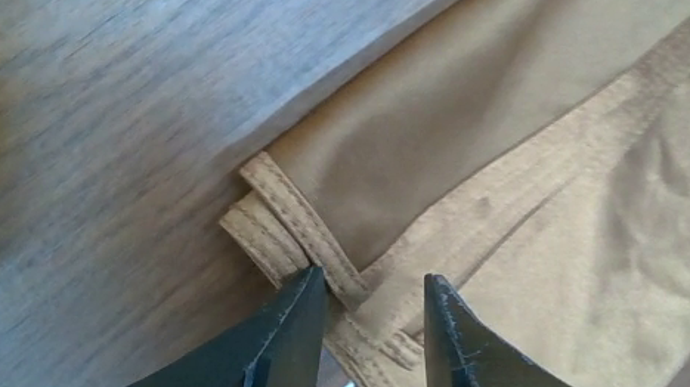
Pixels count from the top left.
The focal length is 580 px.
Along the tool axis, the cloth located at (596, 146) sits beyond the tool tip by 6.2 cm.
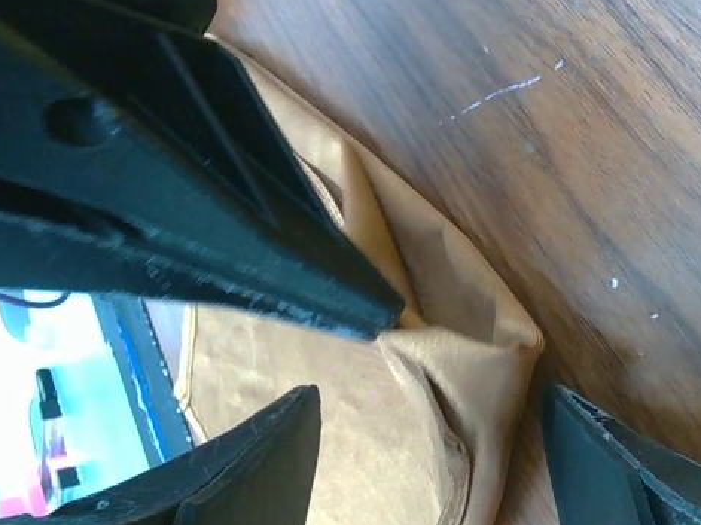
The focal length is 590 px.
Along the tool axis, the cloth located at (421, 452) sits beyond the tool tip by 1.2 cm.
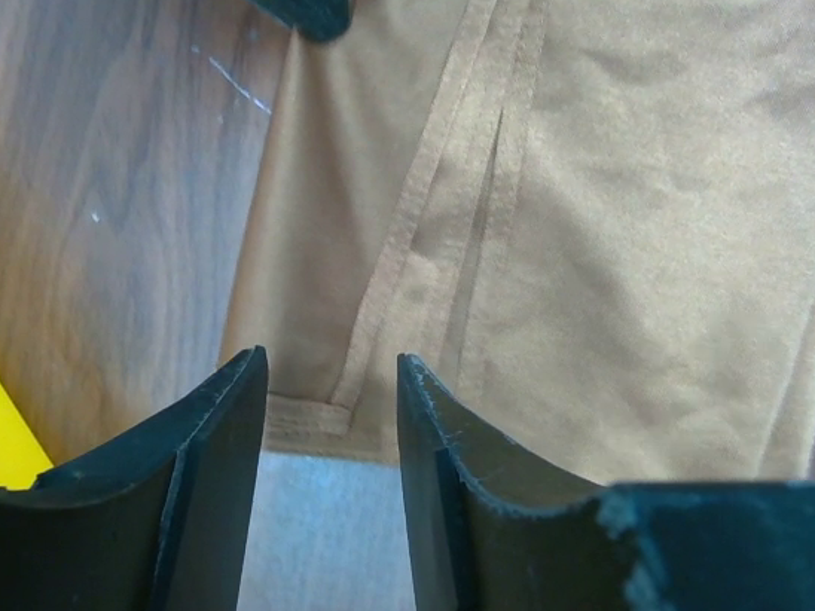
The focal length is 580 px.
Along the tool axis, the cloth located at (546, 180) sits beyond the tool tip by 6.0 cm.
